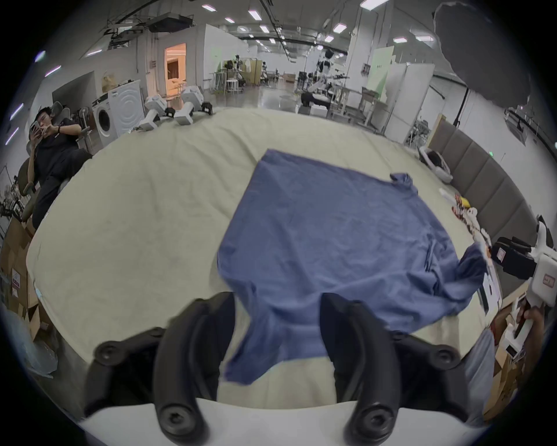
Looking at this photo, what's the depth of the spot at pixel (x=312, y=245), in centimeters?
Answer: roughly 24.5 cm
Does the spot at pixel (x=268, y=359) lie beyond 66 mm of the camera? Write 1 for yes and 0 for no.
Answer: 1
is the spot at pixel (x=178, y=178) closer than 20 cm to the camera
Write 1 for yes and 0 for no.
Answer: 0
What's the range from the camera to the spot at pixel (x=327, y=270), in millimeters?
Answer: roughly 222 mm
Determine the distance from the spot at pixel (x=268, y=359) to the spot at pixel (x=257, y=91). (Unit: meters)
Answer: roughly 6.155 m
